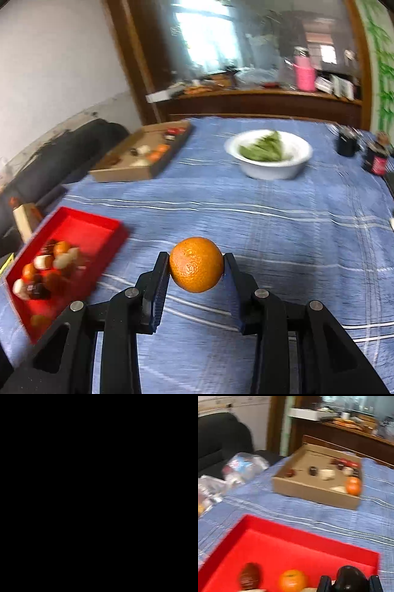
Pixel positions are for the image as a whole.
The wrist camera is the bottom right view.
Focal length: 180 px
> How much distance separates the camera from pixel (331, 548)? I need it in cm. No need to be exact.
27 cm.
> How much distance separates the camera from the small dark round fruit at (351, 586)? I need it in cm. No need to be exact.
10 cm.
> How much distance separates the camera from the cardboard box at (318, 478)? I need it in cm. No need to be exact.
51 cm.
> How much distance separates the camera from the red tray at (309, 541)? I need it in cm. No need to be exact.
28 cm.
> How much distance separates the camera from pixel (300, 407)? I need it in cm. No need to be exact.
116 cm.
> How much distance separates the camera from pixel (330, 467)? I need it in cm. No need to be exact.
59 cm.
